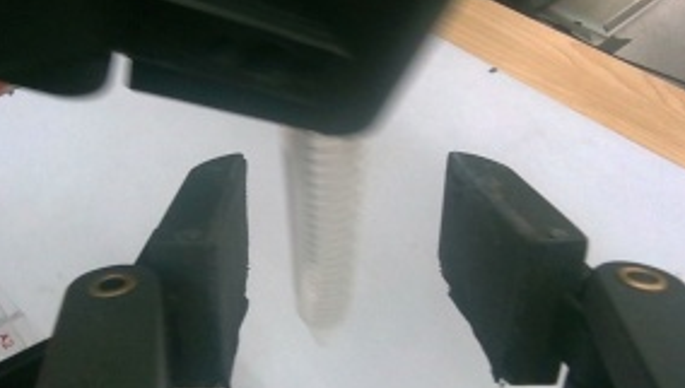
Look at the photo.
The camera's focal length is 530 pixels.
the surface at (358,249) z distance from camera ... 26.2 cm
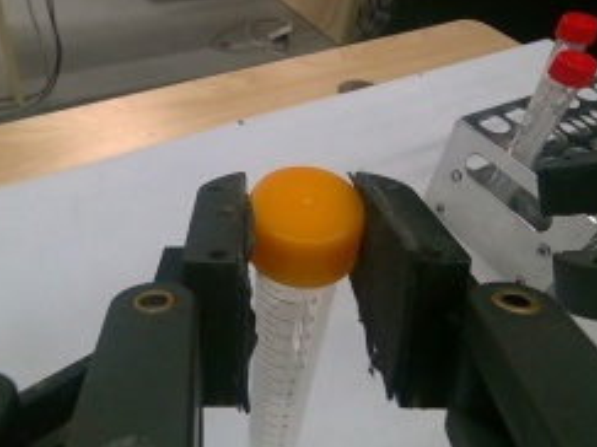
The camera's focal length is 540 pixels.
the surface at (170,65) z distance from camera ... 178.9 cm
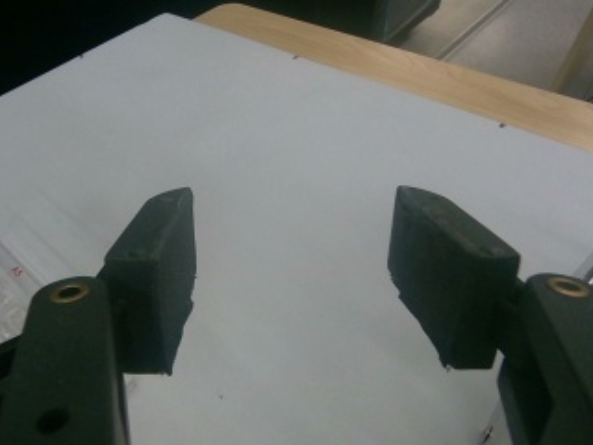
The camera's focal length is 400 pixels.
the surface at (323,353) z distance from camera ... 20.9 cm
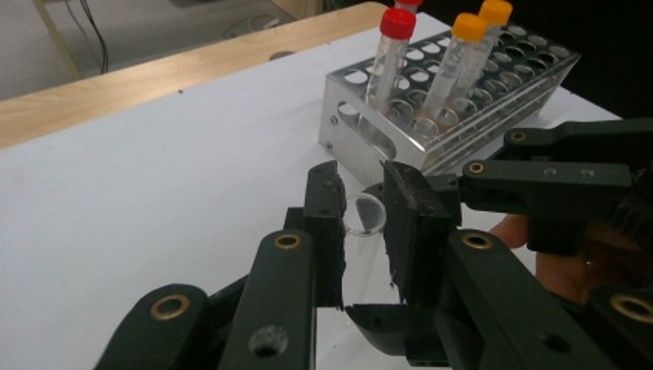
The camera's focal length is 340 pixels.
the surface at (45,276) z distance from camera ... 21.2 cm
